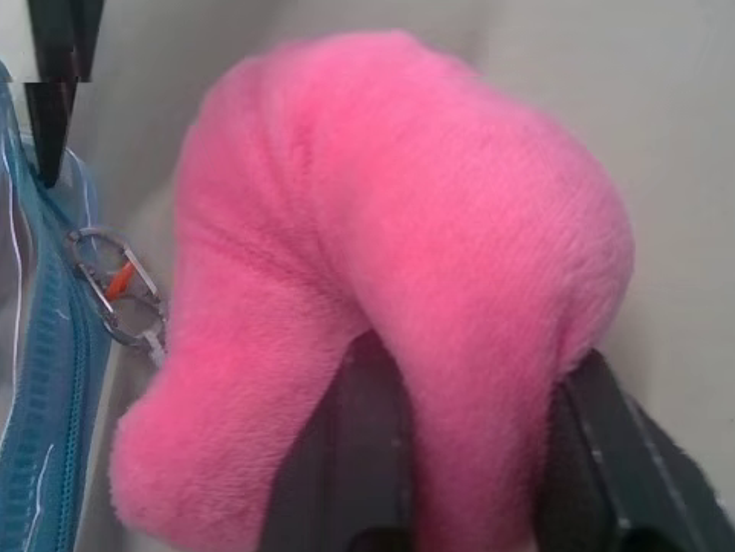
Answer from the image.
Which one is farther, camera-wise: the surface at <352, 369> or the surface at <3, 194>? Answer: The surface at <3, 194>.
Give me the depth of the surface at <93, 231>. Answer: 15.1 centimeters.
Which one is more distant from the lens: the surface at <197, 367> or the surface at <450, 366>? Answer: The surface at <197, 367>.
